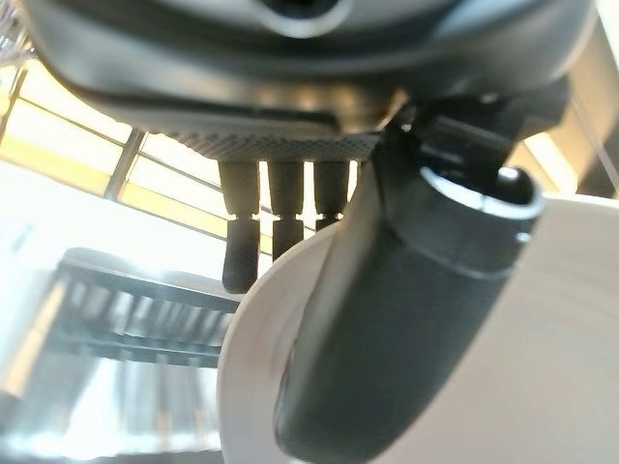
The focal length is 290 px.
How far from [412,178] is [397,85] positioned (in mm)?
15

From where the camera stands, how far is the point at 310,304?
0.078 m

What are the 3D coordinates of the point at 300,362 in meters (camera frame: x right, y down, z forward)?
(-0.006, 0.030, 0.076)

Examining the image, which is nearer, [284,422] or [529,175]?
[529,175]

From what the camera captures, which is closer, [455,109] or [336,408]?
[455,109]

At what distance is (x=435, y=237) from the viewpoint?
0.162 ft

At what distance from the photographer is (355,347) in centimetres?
6.2

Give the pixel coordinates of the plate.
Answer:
(542, 387)

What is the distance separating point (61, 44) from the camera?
4.0 cm

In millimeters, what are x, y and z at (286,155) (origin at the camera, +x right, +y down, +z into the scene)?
(-12, -29, 96)

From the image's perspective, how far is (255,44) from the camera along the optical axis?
0.125ft

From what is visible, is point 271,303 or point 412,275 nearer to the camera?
point 412,275

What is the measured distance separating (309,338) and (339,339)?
0.012 meters

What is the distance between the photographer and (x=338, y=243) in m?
0.069

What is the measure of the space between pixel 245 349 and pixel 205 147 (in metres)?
0.084

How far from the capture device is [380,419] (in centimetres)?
7.2

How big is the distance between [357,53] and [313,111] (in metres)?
0.013

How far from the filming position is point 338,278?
0.209ft
